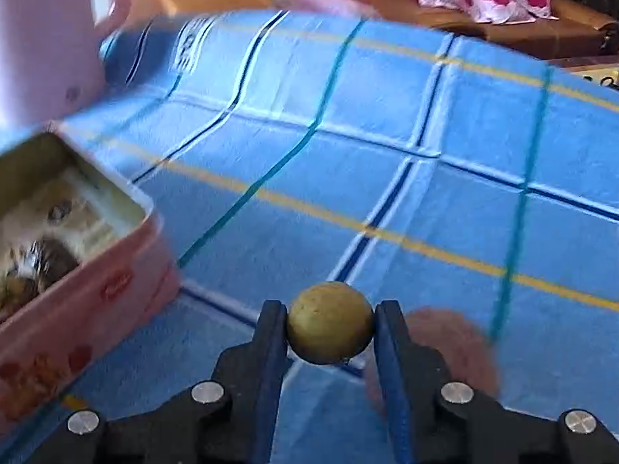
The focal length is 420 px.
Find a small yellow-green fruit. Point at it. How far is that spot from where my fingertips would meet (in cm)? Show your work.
Where the fingertips would meet: pixel (330, 320), depth ≈ 12.9 cm
Small yellow-green fruit: pixel (331, 320), depth ≈ 10.8 cm
Ahead = object depth − fingertip depth = 10.8 − 12.9 = -2.1 cm
Right of the fingertips ≈ 0.0 cm
Down from the fingertips ≈ -0.6 cm
Total distance = √(ahead² + right² + down²) = √((-2.1)² + 0.0² + (-0.6)²) = 2.2 cm
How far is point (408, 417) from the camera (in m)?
0.07
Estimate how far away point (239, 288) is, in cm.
19.5
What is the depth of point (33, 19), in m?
0.28
